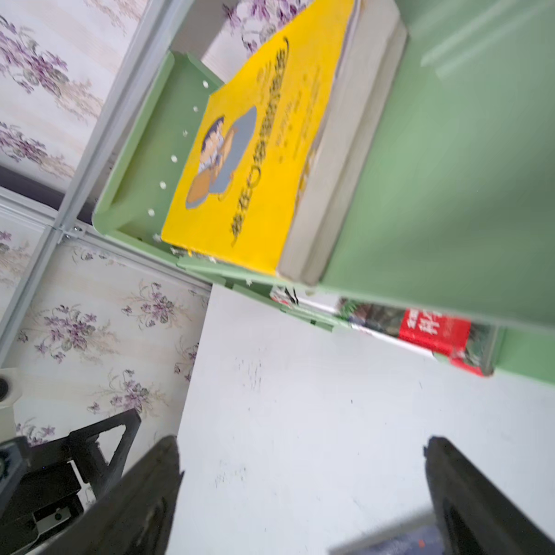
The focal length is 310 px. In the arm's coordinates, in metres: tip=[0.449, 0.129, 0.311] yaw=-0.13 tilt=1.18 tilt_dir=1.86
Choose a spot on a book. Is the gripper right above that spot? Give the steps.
Book: pixel (264, 193)
Going straight down, the gripper lands at: (538, 471)
Gap right in the image ≈ -0.022 m
Gap up in the image ≈ 0.115 m
Image right, in the arm's axes = (cos(yaw), sin(yaw)) = (cos(-0.13), sin(-0.13)) = (0.992, -0.130)
Image up, in the arm's axes = (-sin(yaw), cos(yaw)) = (0.130, 0.992)
Move = gap right × image right + gap up × image up = -0.022 × (0.992, -0.130) + 0.115 × (0.130, 0.992) = (-0.007, 0.117) m
New position = tip + move = (0.449, 0.129) + (-0.007, 0.117) = (0.442, 0.246) m
Length of the move = √((-0.007)² + 0.117²) = 0.117 m
Lined up (within 0.02 m)? 0.117 ≥ 0.02, so no
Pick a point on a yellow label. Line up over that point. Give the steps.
Yellow label: pixel (233, 205)
Going straight down, the gripper lands at: (538, 471)
Gap right in the image ≈ -0.053 m
Gap up in the image ≈ 0.128 m
Image right, in the arm's axes = (cos(yaw), sin(yaw)) = (cos(-0.13), sin(-0.13)) = (0.992, -0.130)
Image up, in the arm's axes = (-sin(yaw), cos(yaw)) = (0.130, 0.992)
Move = gap right × image right + gap up × image up = -0.053 × (0.992, -0.130) + 0.128 × (0.130, 0.992) = (-0.036, 0.134) m
New position = tip + move = (0.449, 0.129) + (-0.036, 0.134) = (0.413, 0.263) m
Length of the move = √((-0.036)² + 0.134²) = 0.139 m
Lined up already (within 0.02 m)? 0.139 ≥ 0.02, so no
